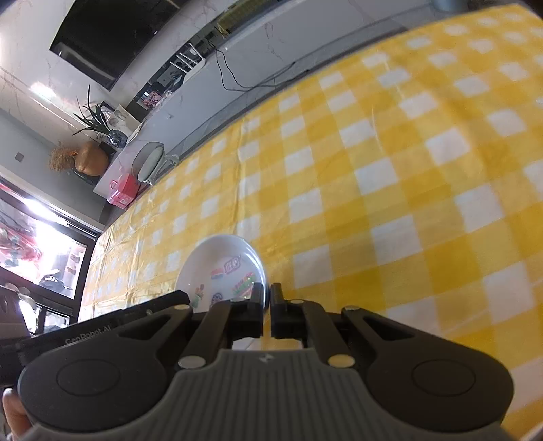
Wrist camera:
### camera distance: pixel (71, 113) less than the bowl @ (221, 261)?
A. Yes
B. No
B. No

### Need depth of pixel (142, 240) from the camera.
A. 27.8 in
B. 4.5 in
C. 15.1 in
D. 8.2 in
C. 15.1 in

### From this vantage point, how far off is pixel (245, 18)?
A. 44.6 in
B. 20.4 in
A. 44.6 in

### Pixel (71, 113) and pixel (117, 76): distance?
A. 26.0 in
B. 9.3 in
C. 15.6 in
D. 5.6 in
A. 26.0 in

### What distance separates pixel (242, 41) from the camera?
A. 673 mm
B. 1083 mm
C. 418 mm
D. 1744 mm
B. 1083 mm

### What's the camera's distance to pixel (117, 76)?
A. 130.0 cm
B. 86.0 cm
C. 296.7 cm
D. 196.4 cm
A. 130.0 cm

